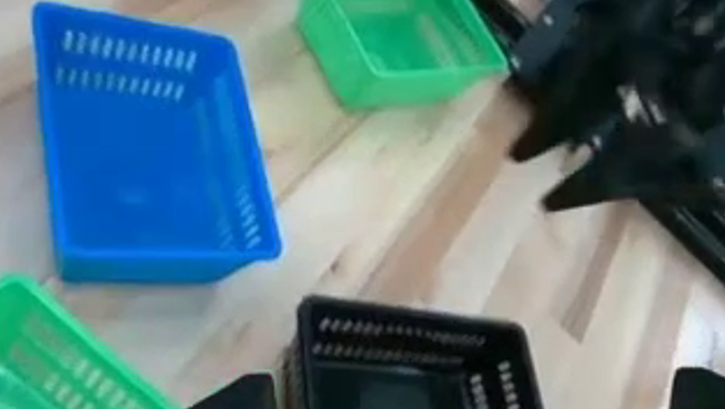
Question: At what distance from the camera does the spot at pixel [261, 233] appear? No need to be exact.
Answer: 0.42 meters from the camera.

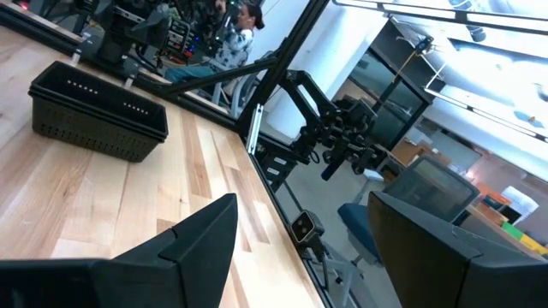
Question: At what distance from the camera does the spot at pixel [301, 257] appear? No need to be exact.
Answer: 0.46 meters from the camera.

